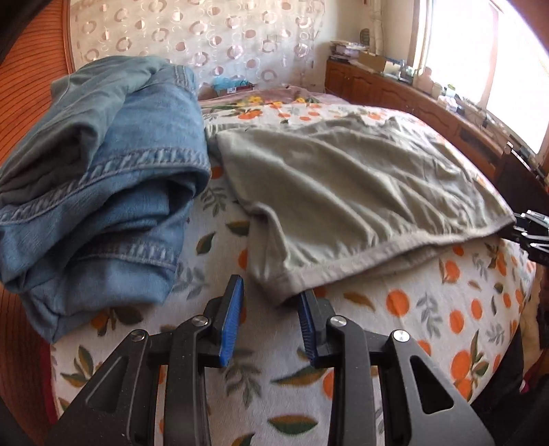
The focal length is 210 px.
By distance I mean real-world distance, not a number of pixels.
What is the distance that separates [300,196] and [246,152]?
2.56 inches

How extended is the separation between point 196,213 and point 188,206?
32 millimetres

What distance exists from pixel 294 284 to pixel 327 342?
0.044 meters

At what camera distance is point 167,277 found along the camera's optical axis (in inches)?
4.62

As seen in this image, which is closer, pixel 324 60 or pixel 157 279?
pixel 157 279

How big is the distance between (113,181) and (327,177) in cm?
15.6

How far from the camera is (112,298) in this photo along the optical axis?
0.295ft

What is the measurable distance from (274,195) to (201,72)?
6.424 feet

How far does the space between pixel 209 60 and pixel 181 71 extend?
6.186ft

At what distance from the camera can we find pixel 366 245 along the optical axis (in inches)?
5.17

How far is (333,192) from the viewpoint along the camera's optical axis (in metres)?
0.165

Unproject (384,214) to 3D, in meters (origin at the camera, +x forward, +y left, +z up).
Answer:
(0.150, -0.090, 0.013)

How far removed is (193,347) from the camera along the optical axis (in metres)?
0.063

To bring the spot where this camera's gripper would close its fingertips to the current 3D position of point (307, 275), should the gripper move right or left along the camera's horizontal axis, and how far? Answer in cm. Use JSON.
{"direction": "right", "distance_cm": 2.2}

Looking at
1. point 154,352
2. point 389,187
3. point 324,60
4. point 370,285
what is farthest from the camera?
point 324,60

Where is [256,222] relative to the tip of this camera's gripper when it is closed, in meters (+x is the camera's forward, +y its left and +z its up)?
(0.028, 0.010, 0.041)

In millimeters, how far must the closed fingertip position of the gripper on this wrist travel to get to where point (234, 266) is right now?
28

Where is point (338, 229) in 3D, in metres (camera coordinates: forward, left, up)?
(0.141, -0.047, 0.001)

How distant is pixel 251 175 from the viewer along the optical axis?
0.175 m

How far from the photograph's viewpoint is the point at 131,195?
0.286ft

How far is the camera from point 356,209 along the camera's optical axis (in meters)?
0.151

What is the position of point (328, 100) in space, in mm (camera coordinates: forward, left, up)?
(1178, -390, 868)

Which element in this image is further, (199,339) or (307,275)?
(307,275)

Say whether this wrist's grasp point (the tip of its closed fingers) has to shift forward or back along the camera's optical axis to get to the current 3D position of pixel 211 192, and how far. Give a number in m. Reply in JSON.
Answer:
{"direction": "forward", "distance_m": 0.054}

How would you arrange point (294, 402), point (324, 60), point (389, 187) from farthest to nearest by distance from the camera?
point (324, 60)
point (389, 187)
point (294, 402)

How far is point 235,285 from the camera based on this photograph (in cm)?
10.5

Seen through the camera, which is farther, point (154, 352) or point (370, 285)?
point (370, 285)
